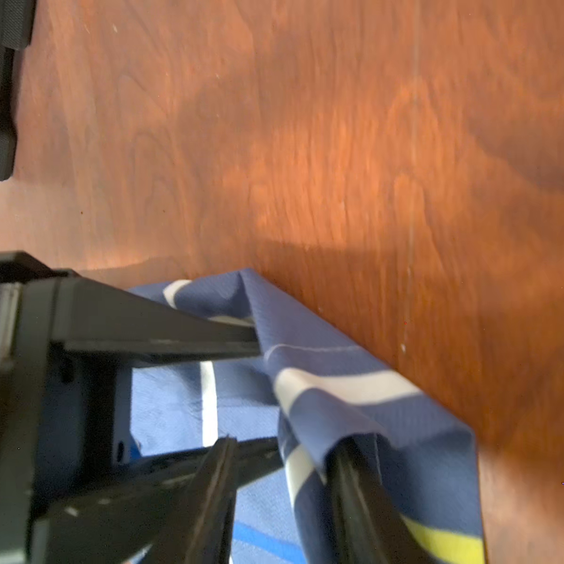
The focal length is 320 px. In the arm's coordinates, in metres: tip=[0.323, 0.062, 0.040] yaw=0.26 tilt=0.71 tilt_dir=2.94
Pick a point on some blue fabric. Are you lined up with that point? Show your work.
Blue fabric: pixel (290, 394)
Going straight down, the gripper lands at: (297, 454)
Offset right in the image ≈ -0.002 m
Offset up in the image ≈ 0.019 m
Image right, in the arm's axes = (cos(yaw), sin(yaw)) = (cos(0.26), sin(0.26)) = (0.966, 0.257)
Image up, in the arm's axes = (-sin(yaw), cos(yaw)) = (-0.257, 0.966)
Move = offset right × image right + offset up × image up = -0.002 × (0.966, 0.257) + 0.019 × (-0.257, 0.966) = (-0.007, 0.018) m
Target = tip + move = (0.323, 0.062) + (-0.007, 0.018) = (0.316, 0.080) m
Length of the move = √((-0.007)² + 0.018²) = 0.019 m
Lined up (within 0.02 m)? 0.019 < 0.02, so yes
